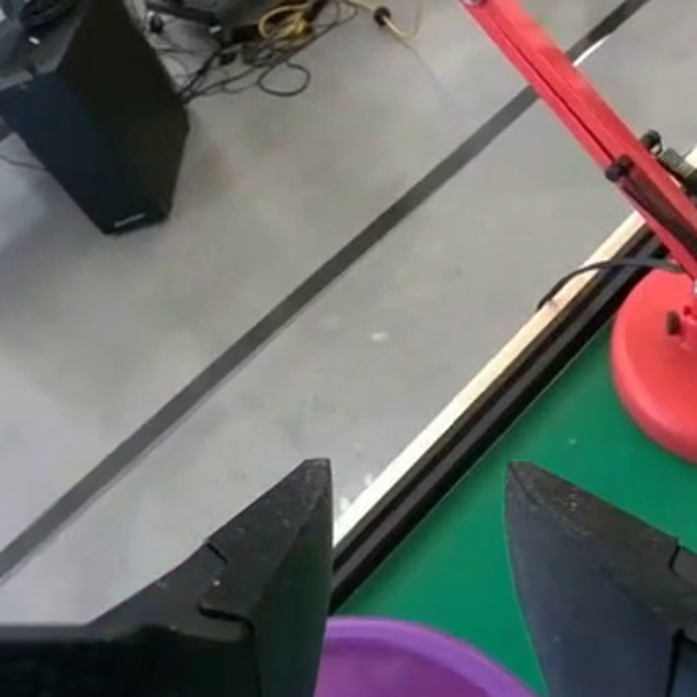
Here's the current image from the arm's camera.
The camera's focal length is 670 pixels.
* **depth to the purple bucket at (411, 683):** 23.6 centimeters
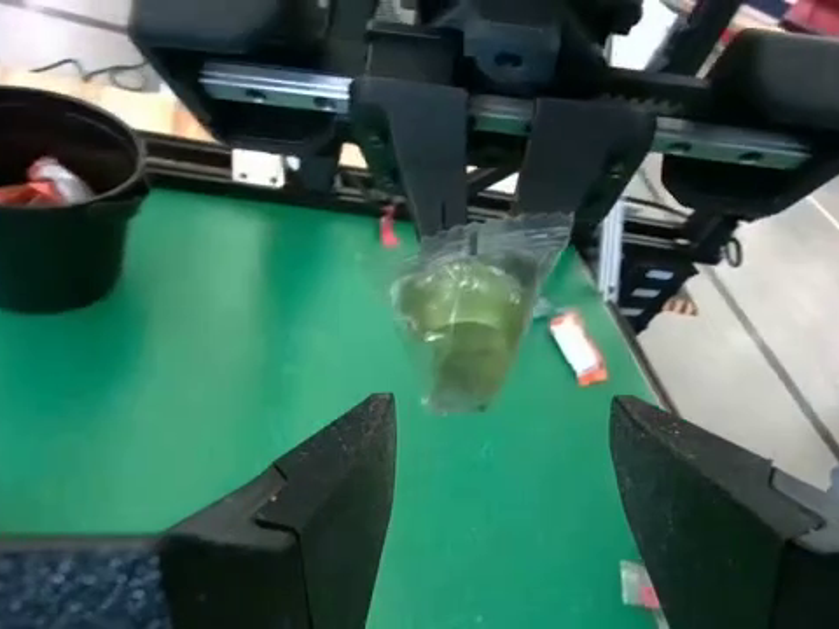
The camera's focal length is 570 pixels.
* **depth to the black cup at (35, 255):** 37.9 centimeters
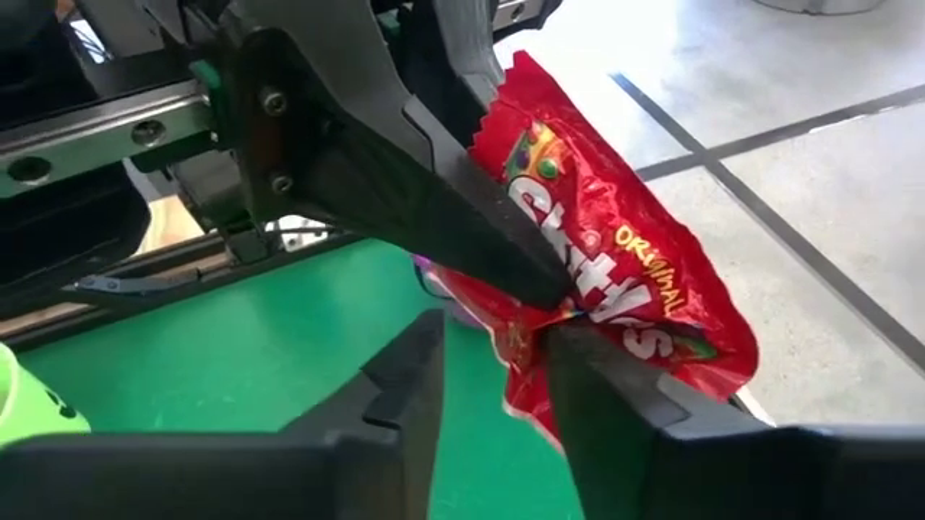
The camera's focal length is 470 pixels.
* **depth to the glossy red candy packet:** 10.4 centimeters
